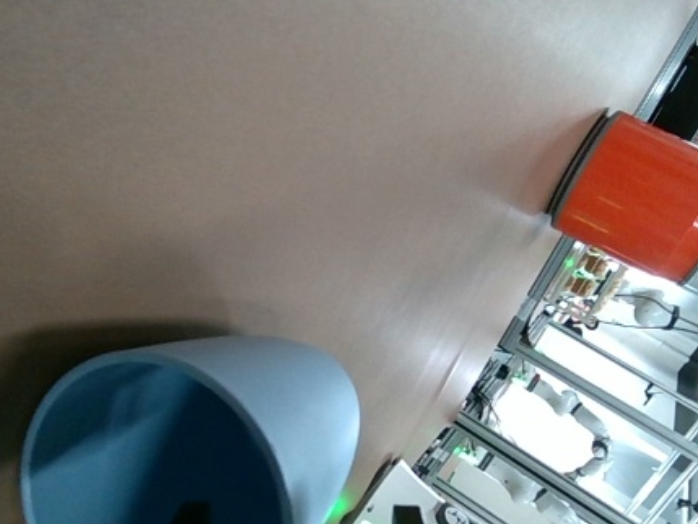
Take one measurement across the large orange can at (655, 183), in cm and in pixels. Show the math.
True size: about 16.8 cm
Edge pixels: (618, 258), (678, 138)
Size in the image = sqrt((678 - 618)^2 + (258 - 138)^2) = 134 px
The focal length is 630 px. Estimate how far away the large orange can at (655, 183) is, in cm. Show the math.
Depth = focal length * true size / size in the image = 630 * 16.8 / 134 = 79.0 cm
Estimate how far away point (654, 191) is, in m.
0.799
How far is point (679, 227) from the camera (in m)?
0.794
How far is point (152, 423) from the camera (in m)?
0.195
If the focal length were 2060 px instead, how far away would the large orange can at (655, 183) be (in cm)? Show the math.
Depth = focal length * true size / size in the image = 2060 * 16.8 / 134 = 258.3 cm
